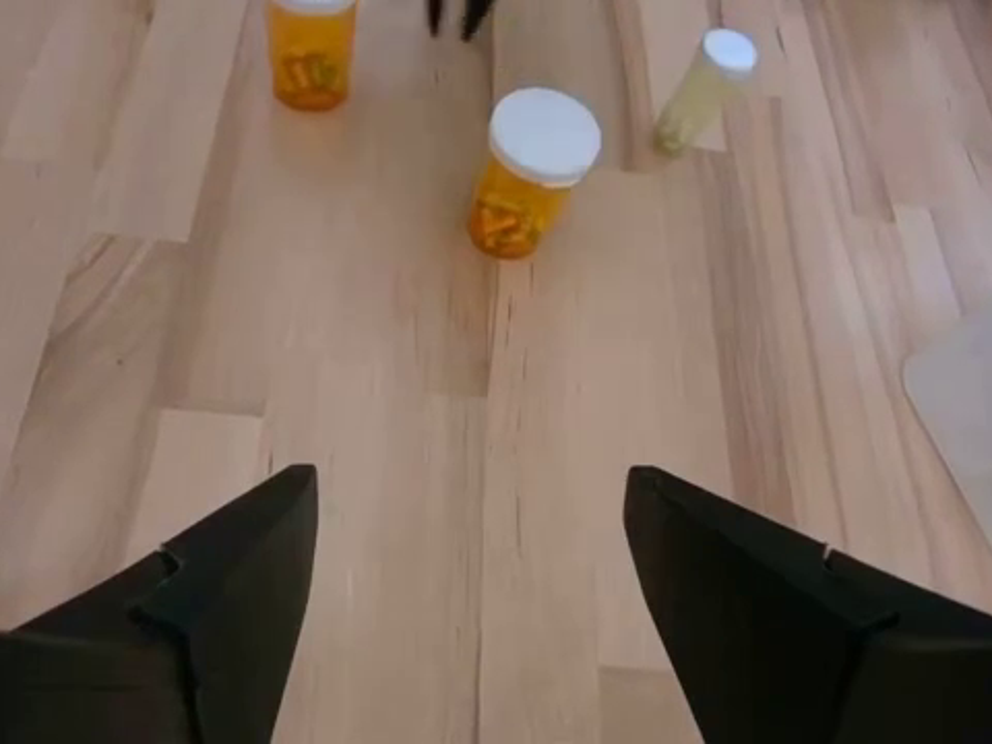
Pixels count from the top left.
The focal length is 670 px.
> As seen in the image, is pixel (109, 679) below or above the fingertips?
Below
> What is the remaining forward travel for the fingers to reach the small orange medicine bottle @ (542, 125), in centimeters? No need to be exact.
About 20cm
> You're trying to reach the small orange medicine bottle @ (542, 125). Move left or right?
Right
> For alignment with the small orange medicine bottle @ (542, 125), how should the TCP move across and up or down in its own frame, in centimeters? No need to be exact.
Right: 4cm, then up: 6cm
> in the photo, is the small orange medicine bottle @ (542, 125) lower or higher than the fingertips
Higher
